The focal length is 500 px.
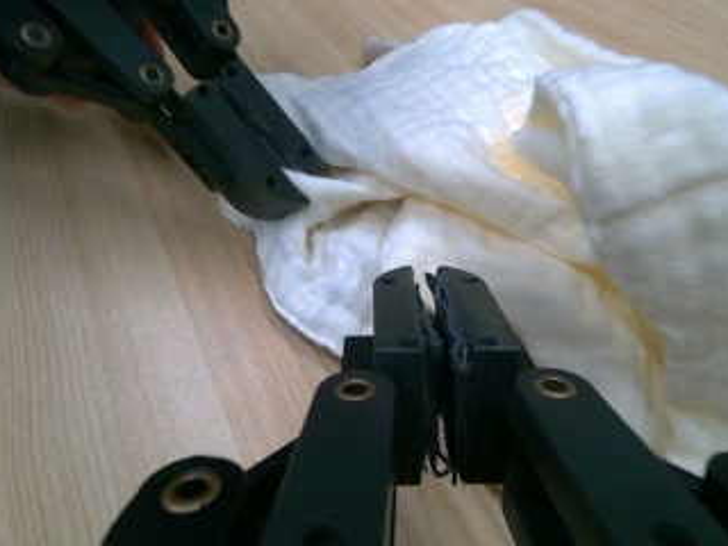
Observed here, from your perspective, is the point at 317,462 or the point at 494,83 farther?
the point at 494,83

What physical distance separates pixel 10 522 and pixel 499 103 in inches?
6.26

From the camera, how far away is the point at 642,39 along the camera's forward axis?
0.578 ft

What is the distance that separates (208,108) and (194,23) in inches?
1.01

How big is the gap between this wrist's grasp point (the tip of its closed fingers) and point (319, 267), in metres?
0.028

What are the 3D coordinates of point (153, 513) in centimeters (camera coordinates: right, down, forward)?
(-2.2, 2.6, 5.4)

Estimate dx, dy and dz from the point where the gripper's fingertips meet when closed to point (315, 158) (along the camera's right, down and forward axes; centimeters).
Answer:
(-2.6, -3.7, 1.8)

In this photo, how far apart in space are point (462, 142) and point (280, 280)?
5.8 centimetres

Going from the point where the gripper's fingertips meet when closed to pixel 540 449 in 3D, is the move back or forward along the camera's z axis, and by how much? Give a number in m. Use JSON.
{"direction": "back", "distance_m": 0.053}

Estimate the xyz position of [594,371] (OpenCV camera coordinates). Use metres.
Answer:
(0.044, 0.019, 0.092)

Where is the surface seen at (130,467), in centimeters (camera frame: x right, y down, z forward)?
(-5.7, 4.8, 12.3)

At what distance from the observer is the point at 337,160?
0.126 m

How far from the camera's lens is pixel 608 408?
0.203ft

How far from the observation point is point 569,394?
0.214ft

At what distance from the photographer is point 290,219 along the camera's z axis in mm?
126

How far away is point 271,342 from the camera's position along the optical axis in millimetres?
135

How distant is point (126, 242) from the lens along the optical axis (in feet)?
0.530

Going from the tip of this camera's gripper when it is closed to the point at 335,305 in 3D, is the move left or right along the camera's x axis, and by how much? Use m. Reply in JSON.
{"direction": "left", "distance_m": 0.020}

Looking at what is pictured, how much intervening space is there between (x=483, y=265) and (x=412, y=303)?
0.023 m

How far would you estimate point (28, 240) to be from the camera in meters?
0.168

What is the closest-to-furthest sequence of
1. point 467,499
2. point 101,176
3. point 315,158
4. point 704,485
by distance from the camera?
1. point 704,485
2. point 467,499
3. point 315,158
4. point 101,176

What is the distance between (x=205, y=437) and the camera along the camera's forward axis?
0.124m

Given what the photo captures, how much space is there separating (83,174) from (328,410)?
0.528 feet

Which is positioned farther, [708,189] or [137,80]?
[137,80]

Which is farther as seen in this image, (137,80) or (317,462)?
(137,80)

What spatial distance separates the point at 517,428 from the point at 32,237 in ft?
0.558

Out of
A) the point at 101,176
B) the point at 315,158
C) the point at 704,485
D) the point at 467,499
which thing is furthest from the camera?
the point at 101,176
